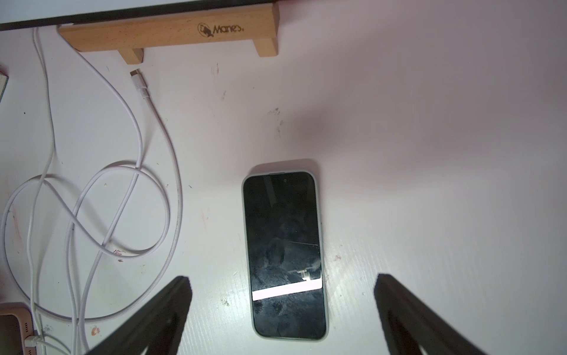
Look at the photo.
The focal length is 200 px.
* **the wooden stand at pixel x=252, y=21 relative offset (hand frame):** 2.2 centimeters to the left; 11.7 centimeters up; 11.6 centimeters forward.
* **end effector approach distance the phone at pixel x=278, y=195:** 10.0 centimeters.
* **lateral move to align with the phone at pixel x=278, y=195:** 0.3 centimeters to the left.
